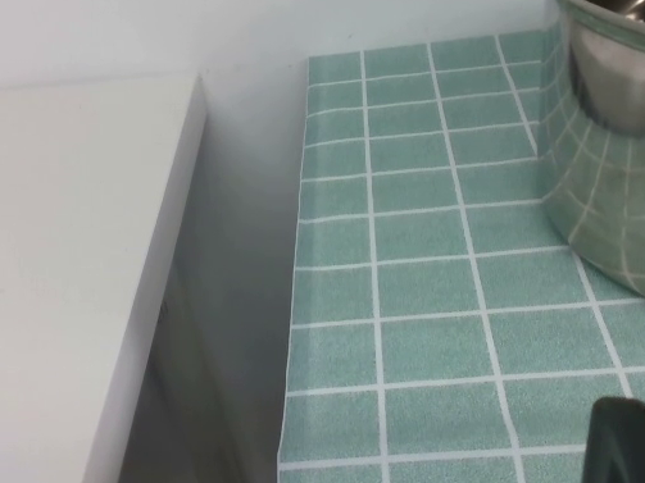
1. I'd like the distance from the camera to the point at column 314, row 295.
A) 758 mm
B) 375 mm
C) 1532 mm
B
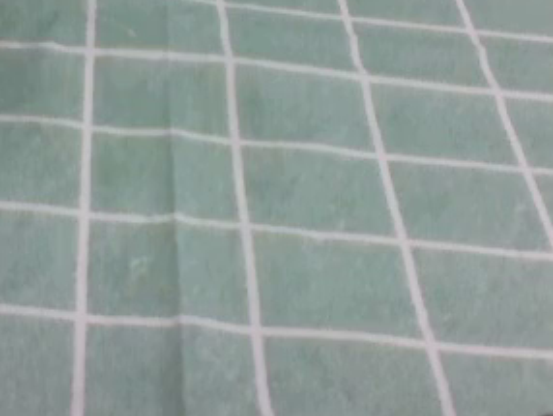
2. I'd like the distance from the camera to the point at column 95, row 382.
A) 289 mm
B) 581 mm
A
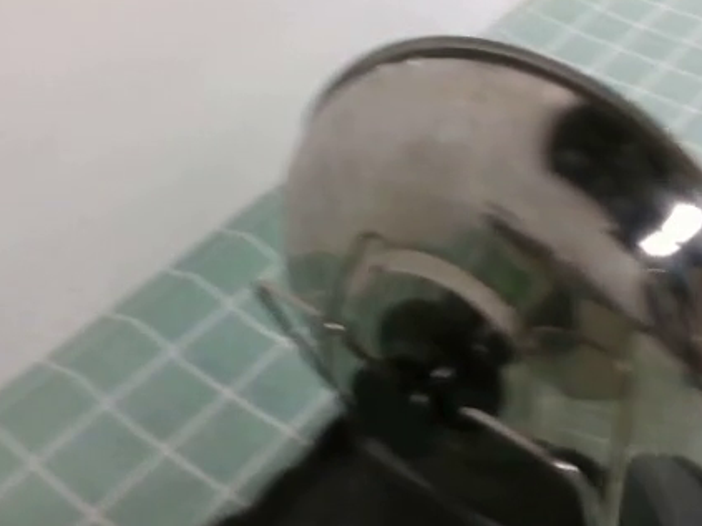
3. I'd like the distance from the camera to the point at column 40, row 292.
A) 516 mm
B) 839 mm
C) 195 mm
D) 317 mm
A
